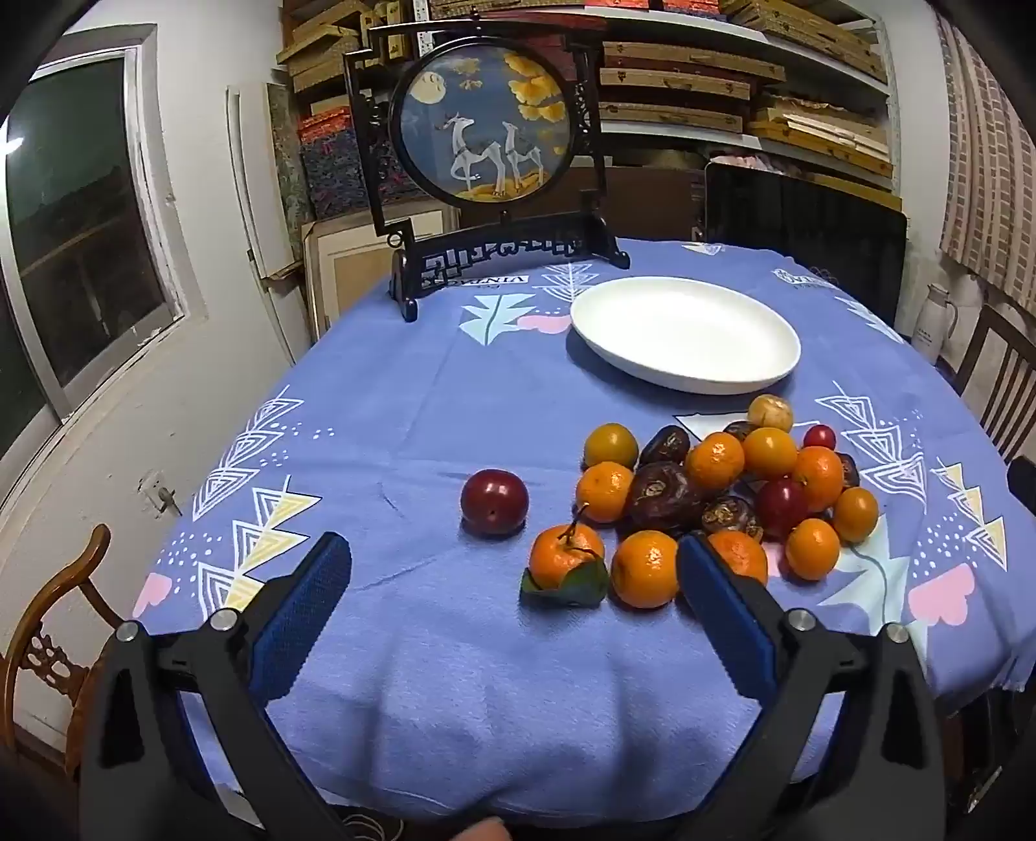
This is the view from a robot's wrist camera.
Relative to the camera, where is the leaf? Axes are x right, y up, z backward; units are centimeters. [3.3, -7.5, -17.6]
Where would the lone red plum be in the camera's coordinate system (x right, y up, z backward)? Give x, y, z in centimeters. [-1.1, -4.4, -22.9]
